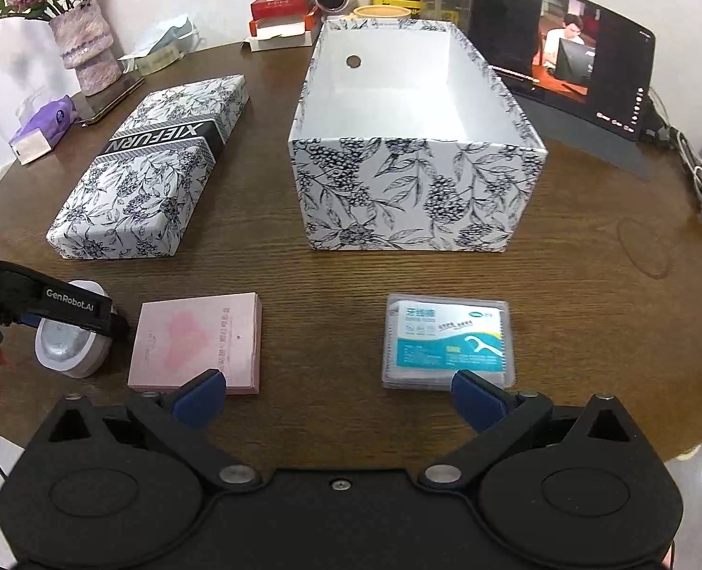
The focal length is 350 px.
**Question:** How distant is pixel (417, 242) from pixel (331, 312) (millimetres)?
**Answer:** About 81 millimetres apart.

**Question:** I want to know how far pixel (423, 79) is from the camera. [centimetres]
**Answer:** Roughly 38.8 centimetres.

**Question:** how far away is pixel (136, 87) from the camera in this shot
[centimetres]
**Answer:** Roughly 50.8 centimetres.

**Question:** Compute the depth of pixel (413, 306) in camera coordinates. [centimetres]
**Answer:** It's roughly 21.2 centimetres from the lens.

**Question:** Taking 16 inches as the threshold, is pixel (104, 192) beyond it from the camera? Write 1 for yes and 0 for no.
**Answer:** 0

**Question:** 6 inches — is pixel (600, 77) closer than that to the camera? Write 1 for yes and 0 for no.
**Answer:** 0

